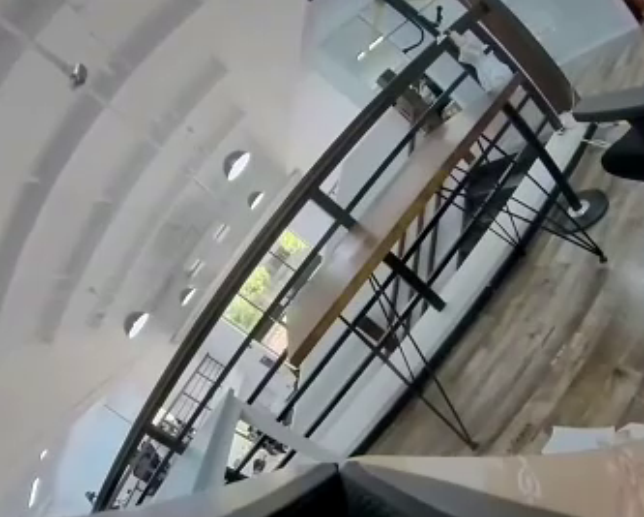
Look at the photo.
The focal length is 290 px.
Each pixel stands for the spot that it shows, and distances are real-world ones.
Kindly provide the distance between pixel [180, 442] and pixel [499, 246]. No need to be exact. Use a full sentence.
Between pixel [180, 442] and pixel [499, 246], the distance is 187 centimeters.
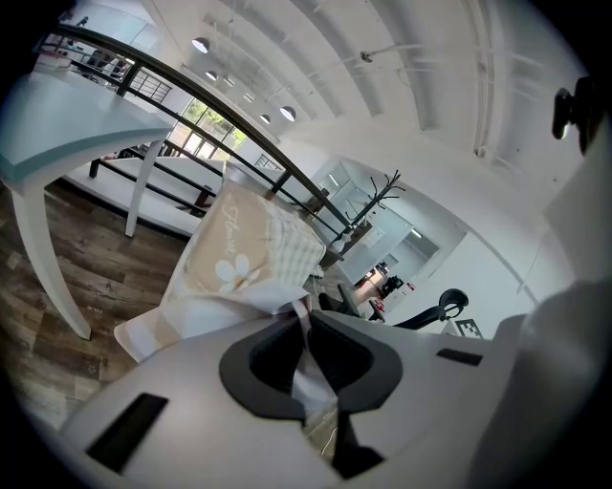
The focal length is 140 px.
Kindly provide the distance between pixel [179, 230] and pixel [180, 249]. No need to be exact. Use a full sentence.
Between pixel [179, 230] and pixel [180, 249], the distance is 15 centimeters.
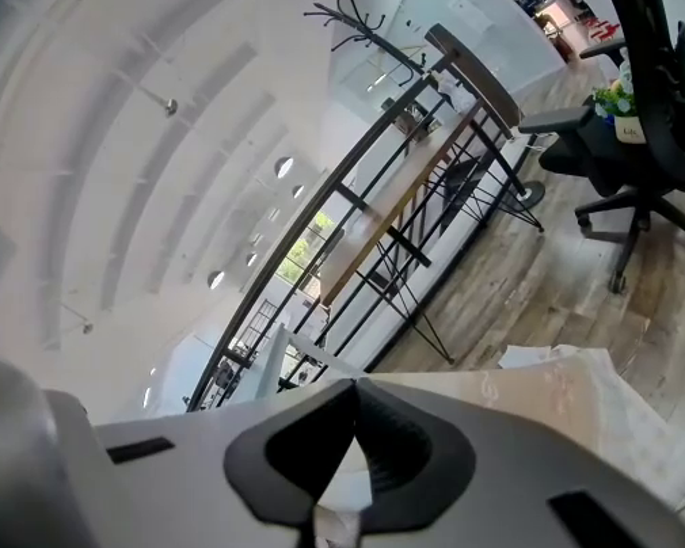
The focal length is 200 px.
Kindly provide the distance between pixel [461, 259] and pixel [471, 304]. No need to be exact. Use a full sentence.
Between pixel [461, 259] and pixel [471, 304], the distance is 38 centimeters.
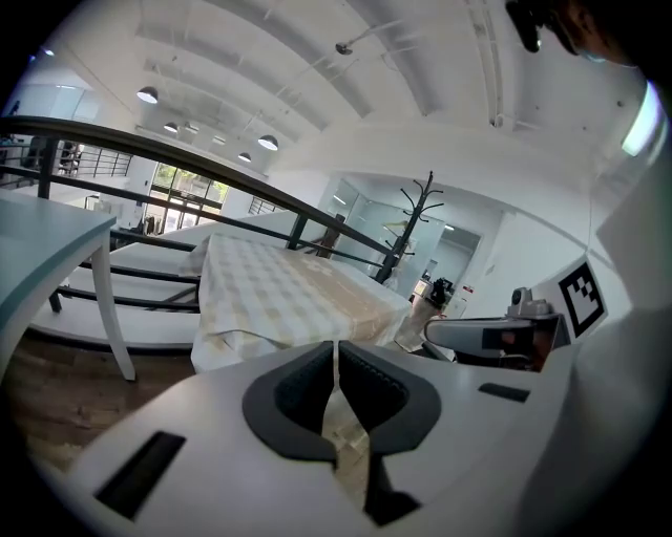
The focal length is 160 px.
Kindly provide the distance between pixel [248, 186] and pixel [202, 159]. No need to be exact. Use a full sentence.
Between pixel [248, 186] and pixel [202, 159], the distance is 19 centimeters.
